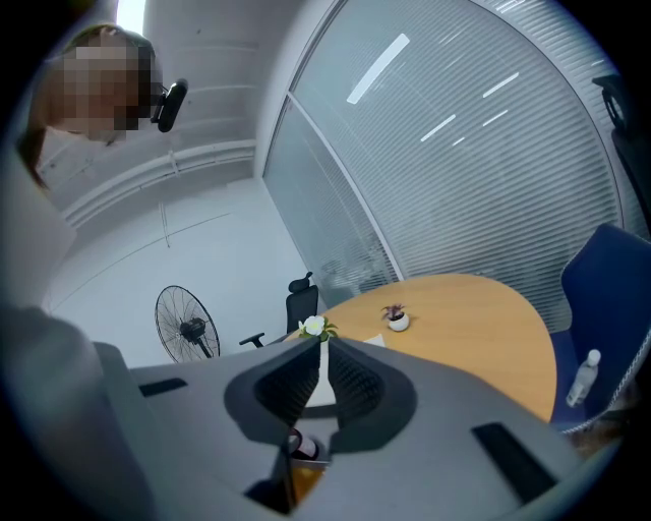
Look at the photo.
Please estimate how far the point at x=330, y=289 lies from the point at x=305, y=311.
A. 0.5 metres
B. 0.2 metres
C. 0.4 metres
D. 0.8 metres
C.
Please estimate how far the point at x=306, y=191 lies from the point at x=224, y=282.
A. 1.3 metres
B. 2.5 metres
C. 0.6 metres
A.
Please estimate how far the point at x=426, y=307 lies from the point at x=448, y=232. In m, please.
0.4 metres
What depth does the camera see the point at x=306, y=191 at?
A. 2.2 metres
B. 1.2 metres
B.
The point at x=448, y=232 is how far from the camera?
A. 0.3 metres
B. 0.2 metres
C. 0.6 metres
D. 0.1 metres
C.
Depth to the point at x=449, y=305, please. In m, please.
0.4 metres
